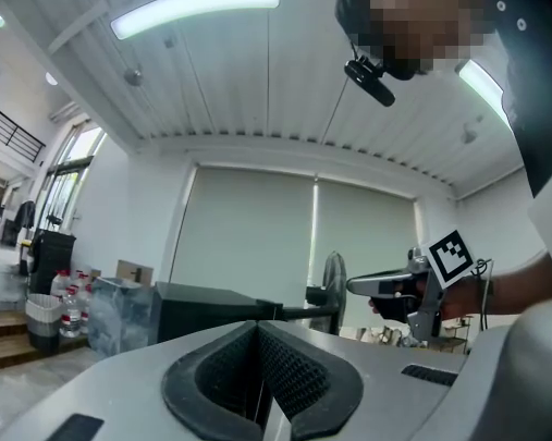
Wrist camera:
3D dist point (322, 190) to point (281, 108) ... 1.15 metres
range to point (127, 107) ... 1.44 metres
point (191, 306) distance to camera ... 0.36 metres
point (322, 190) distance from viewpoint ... 2.26 metres
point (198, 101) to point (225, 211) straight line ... 1.38 metres
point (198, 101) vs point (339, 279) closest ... point (339, 279)
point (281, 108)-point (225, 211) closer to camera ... point (281, 108)
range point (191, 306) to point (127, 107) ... 2.66 metres
